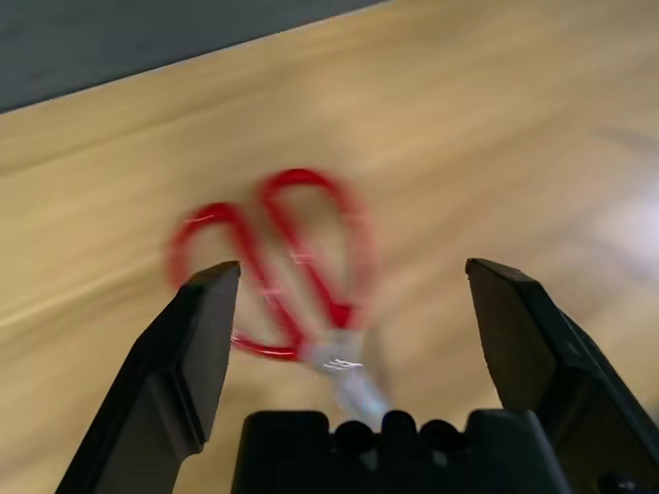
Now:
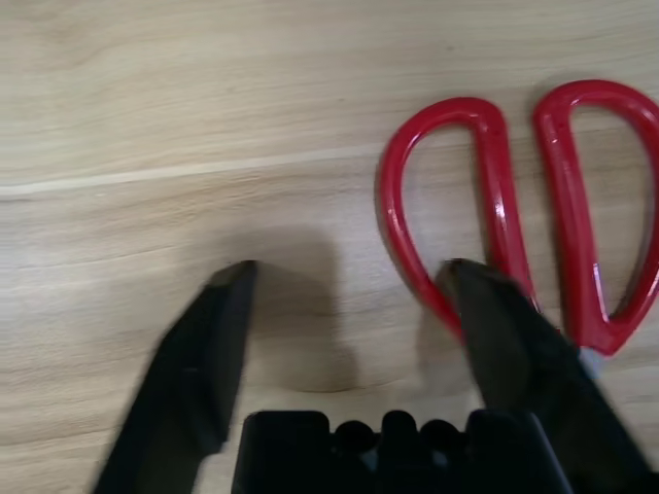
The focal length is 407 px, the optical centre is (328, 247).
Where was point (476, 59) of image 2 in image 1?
[215, 179]
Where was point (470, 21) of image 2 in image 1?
[204, 157]
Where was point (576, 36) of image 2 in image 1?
[274, 149]
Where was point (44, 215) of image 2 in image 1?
out of view
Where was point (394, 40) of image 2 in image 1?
[157, 182]
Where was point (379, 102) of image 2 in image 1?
[156, 223]
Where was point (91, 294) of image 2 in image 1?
out of view
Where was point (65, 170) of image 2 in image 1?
out of view
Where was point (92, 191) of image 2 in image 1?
out of view
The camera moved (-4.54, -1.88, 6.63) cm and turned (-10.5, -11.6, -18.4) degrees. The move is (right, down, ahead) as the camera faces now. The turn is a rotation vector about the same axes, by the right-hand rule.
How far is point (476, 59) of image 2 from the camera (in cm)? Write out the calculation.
In image 1: (215, 179)
Lens distortion: small
Corrected for the turn = (215, 179) rotated by (10.5, 11.6, 18.4) degrees = (335, 83)
Shift in x = 335 − 476 = -141 px
Pixels from centre = 335 − 328 = 7 px
Depth = (focal length × move right − pixels from centre × move ahead) ÷ shift = (407 × (-4.54) − 7 × 6.63) ÷ (-141) = (-1847.78 − 46.41) ÷ (-141) = -1894.19 ÷ (-141) = 13.4 cm
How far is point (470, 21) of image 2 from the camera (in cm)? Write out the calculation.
In image 1: (204, 157)
Lens distortion: small
Corrected for the turn = (204, 157) rotated by (10.5, 11.6, 18.4) degrees = (331, 57)
Shift in x = 331 − 470 = -139 px
Pixels from centre = 331 − 328 = 3 px
Depth = (focal length × move right − pixels from centre × move ahead) ÷ shift = (407 × (-4.54) − 3 × 6.63) ÷ (-139) = (-1847.78 − 19.89) ÷ (-139) = -1867.67 ÷ (-139) = 13.4 cm
